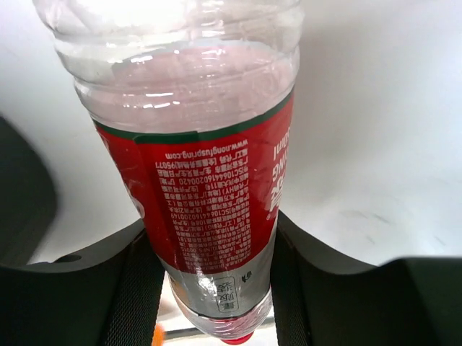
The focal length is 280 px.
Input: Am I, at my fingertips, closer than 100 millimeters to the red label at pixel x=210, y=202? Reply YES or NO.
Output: YES
